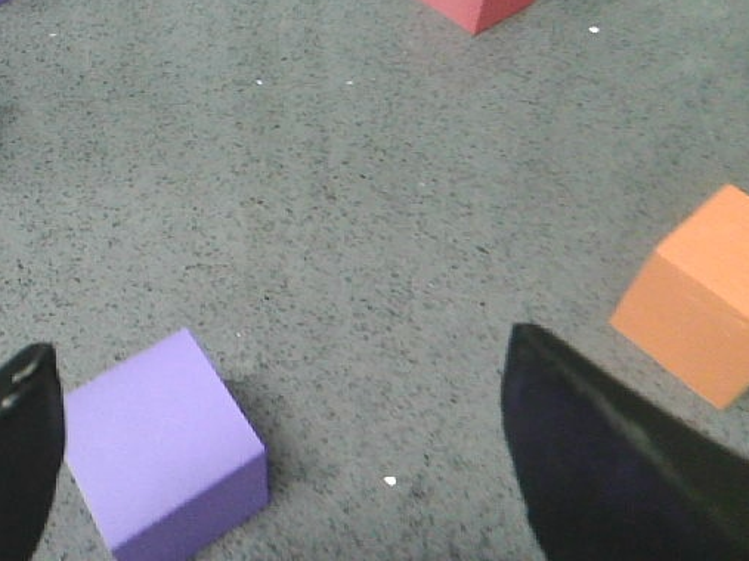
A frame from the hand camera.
<question>Across and up/down, how far is the purple cube at x=164, y=449 from where the TCP is pointing?</question>
<answer>1.7 inches left and 4.2 inches down should do it.</answer>
<question>In the left-right direction, how far is the orange cube at x=693, y=297 from the fingers?</question>
<answer>Roughly 6.7 inches right.</answer>
<question>would 8 inches of forward travel leave the gripper short of the purple cube at x=164, y=449
Reply YES or NO.</question>
<answer>NO.</answer>
